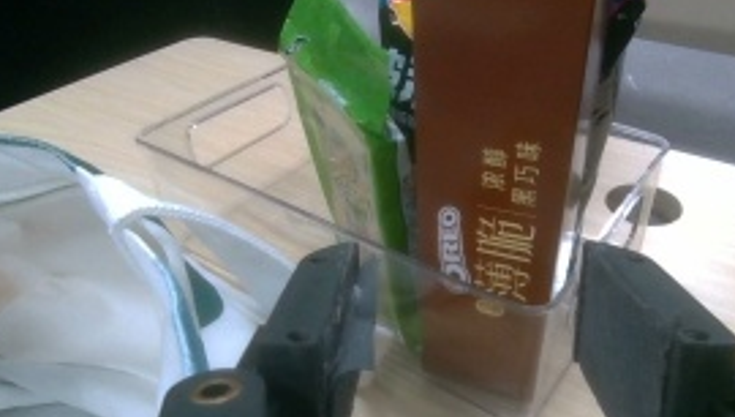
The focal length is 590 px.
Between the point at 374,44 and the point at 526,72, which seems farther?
the point at 374,44

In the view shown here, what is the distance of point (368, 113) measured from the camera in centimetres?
21.6

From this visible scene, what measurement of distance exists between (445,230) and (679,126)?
174.7 cm

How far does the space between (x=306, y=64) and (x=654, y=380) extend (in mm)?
217

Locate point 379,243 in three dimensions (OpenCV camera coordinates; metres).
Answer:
(0.006, 0.015, 0.249)

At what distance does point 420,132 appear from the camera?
0.203 m

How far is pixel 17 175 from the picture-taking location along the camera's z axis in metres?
0.223

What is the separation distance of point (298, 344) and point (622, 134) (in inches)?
11.39

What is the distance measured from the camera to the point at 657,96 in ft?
6.079

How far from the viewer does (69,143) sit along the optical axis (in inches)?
20.53

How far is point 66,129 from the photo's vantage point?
1.783ft

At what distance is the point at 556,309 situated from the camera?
8.38 inches

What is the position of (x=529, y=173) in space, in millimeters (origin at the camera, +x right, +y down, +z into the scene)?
(53, -12, 192)

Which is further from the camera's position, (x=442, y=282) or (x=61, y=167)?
(x=442, y=282)

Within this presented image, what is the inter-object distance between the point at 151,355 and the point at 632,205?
0.782ft

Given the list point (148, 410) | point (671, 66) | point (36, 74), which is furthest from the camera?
point (671, 66)

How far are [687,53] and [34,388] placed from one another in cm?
234.5

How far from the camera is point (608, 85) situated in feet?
0.771

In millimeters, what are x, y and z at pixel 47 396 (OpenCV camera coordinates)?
(-147, 87, 279)

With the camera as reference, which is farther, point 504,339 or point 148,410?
point 148,410

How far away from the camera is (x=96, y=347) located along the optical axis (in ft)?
0.990

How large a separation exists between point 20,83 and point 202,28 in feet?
1.517

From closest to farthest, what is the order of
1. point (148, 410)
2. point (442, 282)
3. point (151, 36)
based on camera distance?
point (442, 282), point (148, 410), point (151, 36)
